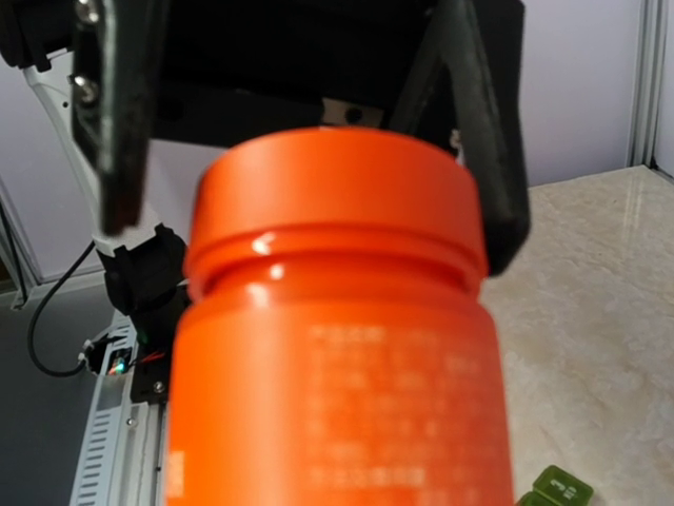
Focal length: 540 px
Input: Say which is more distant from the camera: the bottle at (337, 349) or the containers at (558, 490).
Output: containers
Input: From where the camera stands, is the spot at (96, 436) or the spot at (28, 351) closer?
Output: spot at (96, 436)
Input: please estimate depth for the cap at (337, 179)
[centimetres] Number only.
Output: 6.9
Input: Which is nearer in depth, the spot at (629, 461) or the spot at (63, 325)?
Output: spot at (629, 461)
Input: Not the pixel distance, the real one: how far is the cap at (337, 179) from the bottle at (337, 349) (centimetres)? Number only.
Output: 2.2
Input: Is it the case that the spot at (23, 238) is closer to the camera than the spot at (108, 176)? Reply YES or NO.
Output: NO
